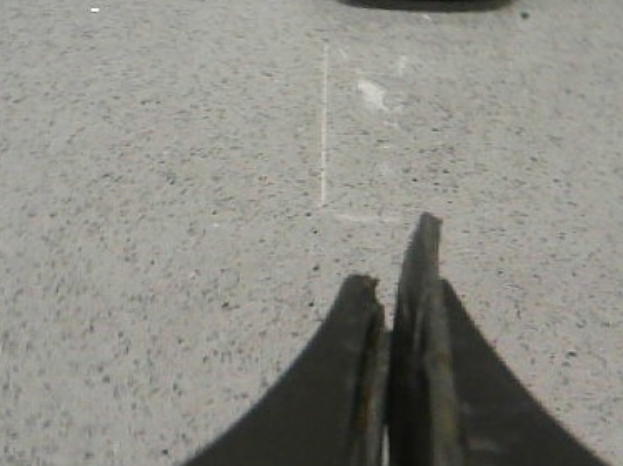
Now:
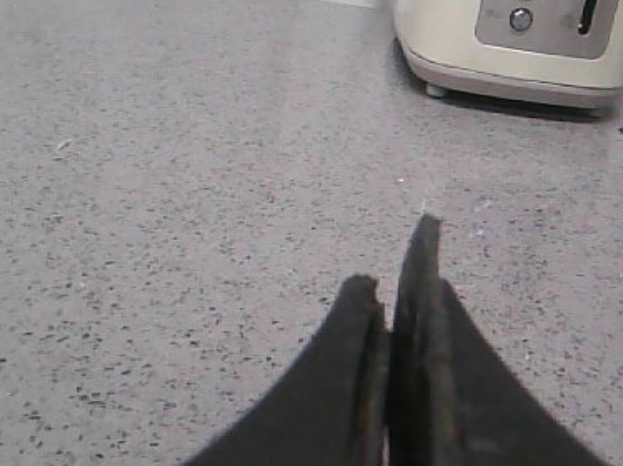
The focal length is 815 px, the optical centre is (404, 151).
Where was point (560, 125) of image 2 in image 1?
[462, 18]
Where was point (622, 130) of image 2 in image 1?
[524, 16]
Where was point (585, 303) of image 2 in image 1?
[468, 267]
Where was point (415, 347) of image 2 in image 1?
on the gripper
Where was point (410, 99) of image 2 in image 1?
[311, 2]
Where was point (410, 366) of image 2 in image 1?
on the gripper
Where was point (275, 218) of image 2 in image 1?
[177, 207]
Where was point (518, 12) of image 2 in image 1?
out of view
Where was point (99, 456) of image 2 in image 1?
out of view
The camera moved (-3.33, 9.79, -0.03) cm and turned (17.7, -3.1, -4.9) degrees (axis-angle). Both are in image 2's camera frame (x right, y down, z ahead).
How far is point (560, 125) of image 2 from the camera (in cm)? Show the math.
Match in image 1: (462, 18)
Lens distortion: small
Without the rotation = (462, 18) rotated by (-17.7, 3.1, 4.9) degrees = (507, 279)
Shift in y = 279 − 125 = 154 px
Pixels from centre = 279 − 151 = 128 px
Depth = (focal length × move down − pixels from centre × move ahead) ÷ shift = (815 × 9.79 − 128 × (-0.03)) ÷ 154 = (7978.85 − (-3.84)) ÷ 154 = 7982.69 ÷ 154 = 51.8 cm
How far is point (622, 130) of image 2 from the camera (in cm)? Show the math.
Match in image 1: (524, 16)
Lens distortion: small
Without the rotation = (524, 16) rotated by (-17.7, 3.1, 4.9) degrees = (570, 282)
Shift in y = 282 − 130 = 152 px
Pixels from centre = 282 − 151 = 131 px
Depth = (focal length × move down − pixels from centre × move ahead) ÷ shift = (815 × 9.79 − 131 × (-0.03)) ÷ 152 = (7978.85 − (-3.93)) ÷ 152 = 7982.78 ÷ 152 = 52.5 cm
